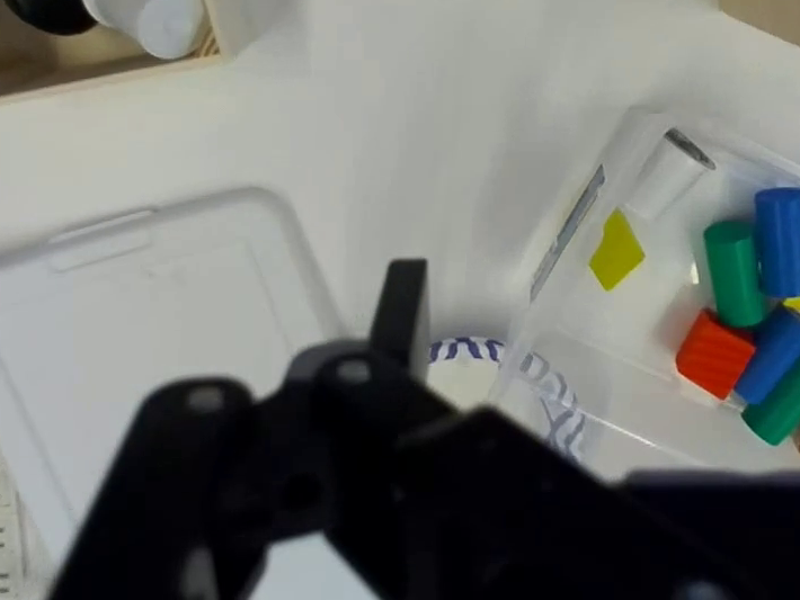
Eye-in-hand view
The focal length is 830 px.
**Rotate the picture 90 degrees anticlockwise: which edge, top or bottom, is the orange-red block at pixel (714,354) now closer to?**
Top.

**Because of the orange-red block at pixel (714,354), which side of the frame is the safe lane, right or left?**
Left.

